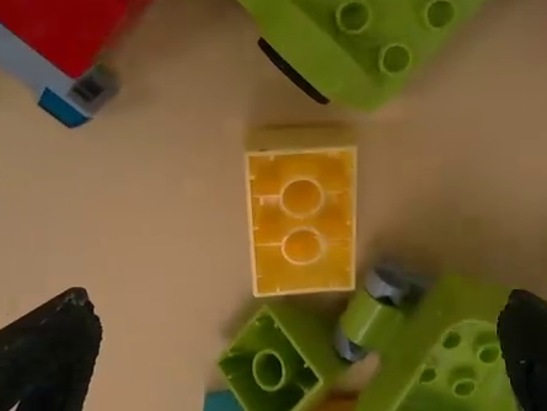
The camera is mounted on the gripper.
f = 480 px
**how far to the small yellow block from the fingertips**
Approximately 0.053 m.

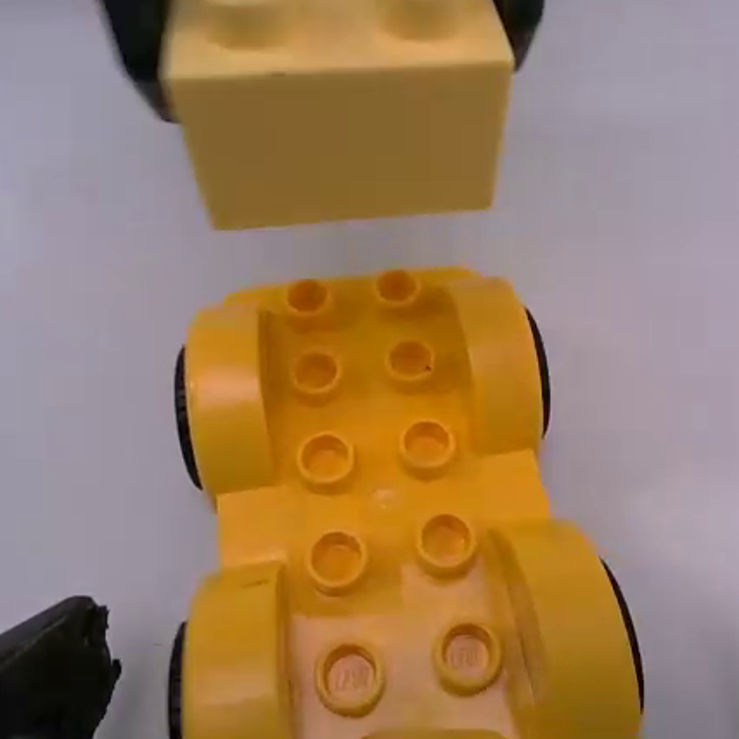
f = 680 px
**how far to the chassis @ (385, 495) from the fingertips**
Approximately 0.021 m.

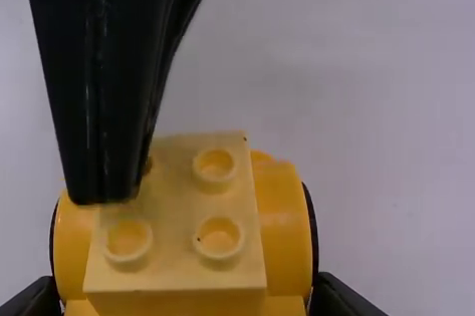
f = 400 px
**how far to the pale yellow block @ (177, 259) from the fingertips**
Approximately 0.025 m.

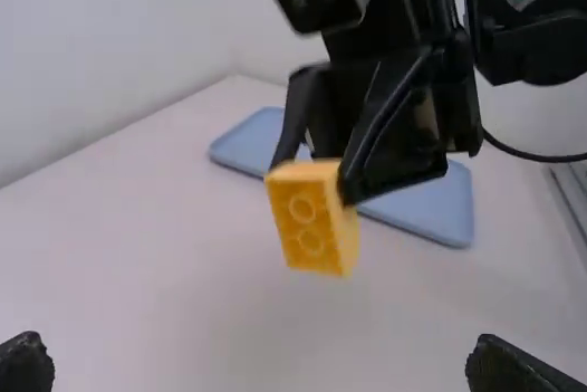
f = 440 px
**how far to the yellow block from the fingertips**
Approximately 0.091 m.

